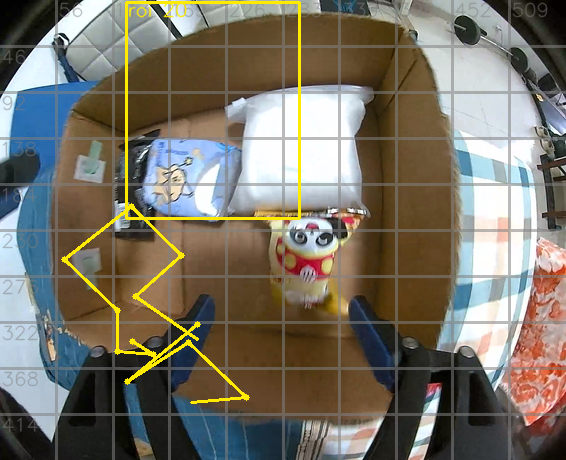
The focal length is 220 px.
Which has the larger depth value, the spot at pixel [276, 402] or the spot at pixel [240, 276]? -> Farther: the spot at pixel [240, 276]
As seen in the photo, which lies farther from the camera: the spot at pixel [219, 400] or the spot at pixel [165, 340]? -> Probably the spot at pixel [219, 400].
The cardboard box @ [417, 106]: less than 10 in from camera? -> yes
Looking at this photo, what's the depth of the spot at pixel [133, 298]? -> Looks like 9.3 in.
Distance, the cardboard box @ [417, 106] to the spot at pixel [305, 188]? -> Around 3.9 in, point to point.
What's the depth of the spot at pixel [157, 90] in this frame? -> 5.7 in from the camera.
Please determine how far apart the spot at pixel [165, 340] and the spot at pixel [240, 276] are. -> Estimated: 5.5 in.
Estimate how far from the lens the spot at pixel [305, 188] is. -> The spot at pixel [305, 188] sits about 5.7 in away.
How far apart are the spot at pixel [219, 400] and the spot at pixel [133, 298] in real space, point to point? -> Approximately 8.0 in.
